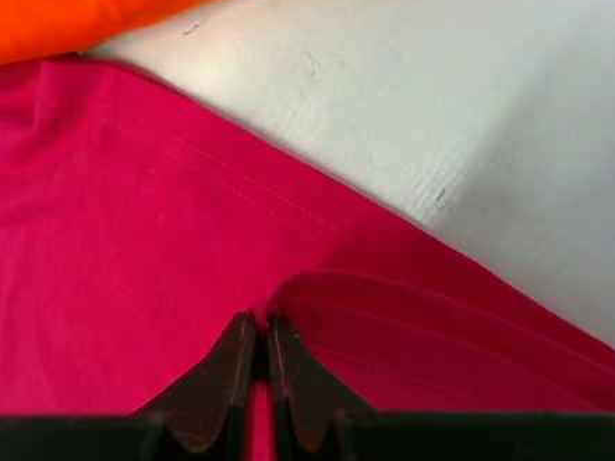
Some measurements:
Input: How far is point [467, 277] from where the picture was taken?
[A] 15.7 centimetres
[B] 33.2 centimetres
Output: [A] 15.7 centimetres
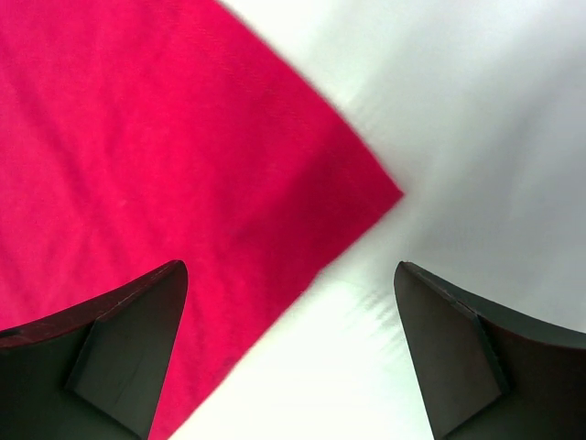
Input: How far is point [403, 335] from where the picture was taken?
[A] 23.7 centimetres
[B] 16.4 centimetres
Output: [B] 16.4 centimetres
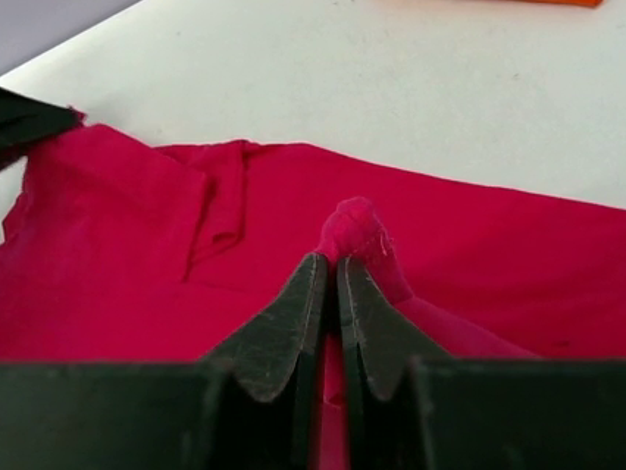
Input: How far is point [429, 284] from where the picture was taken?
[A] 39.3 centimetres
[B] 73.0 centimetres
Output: [A] 39.3 centimetres
